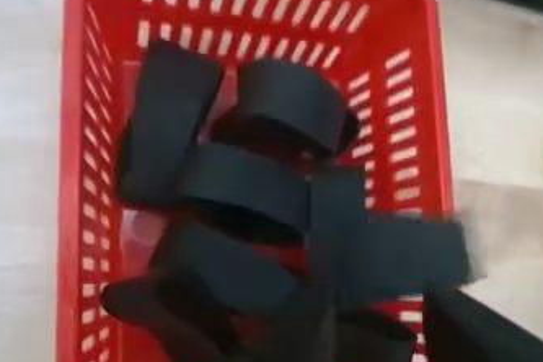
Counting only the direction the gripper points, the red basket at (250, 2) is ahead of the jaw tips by 8.8 cm.
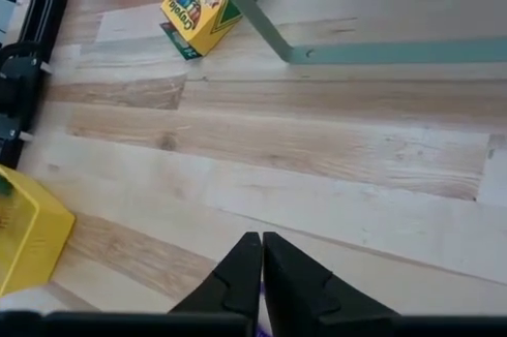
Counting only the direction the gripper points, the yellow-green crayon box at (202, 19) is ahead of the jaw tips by 25.7 cm.
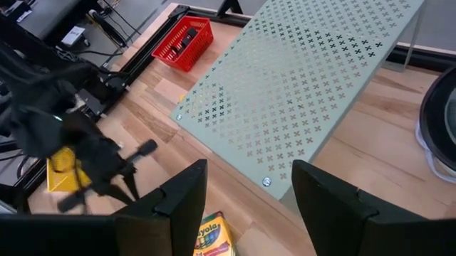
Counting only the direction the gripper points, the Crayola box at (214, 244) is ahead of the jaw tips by 16.3 cm.
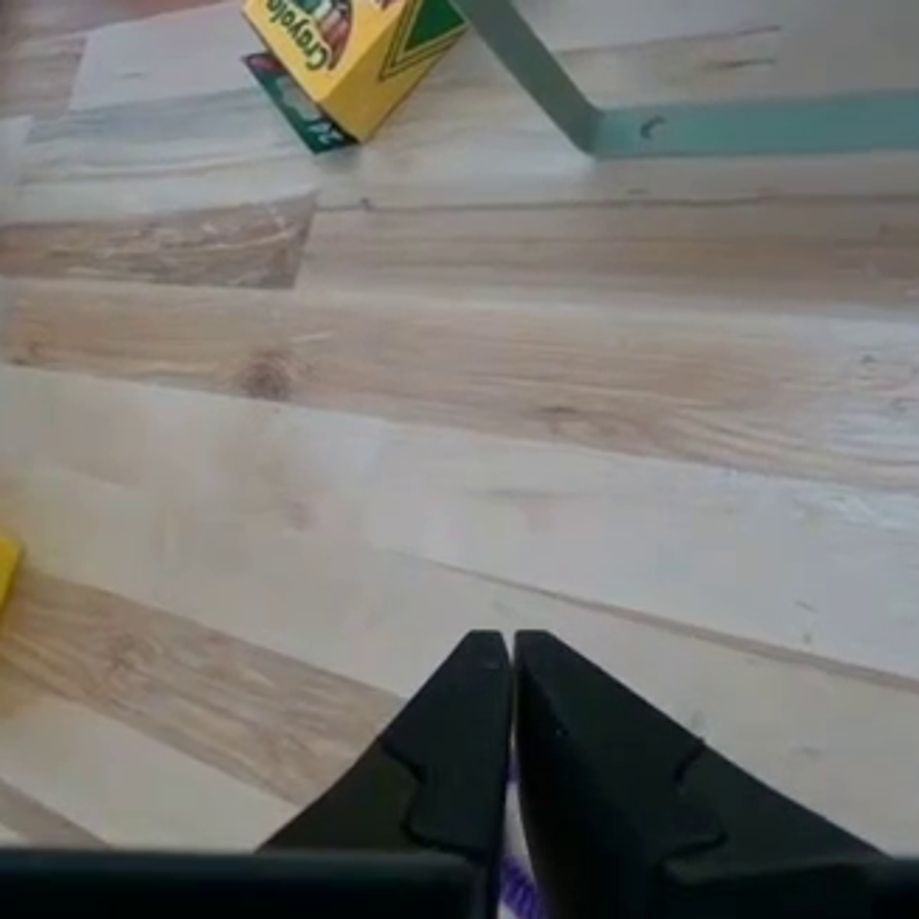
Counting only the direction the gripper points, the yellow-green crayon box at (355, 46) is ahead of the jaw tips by 25.7 cm.
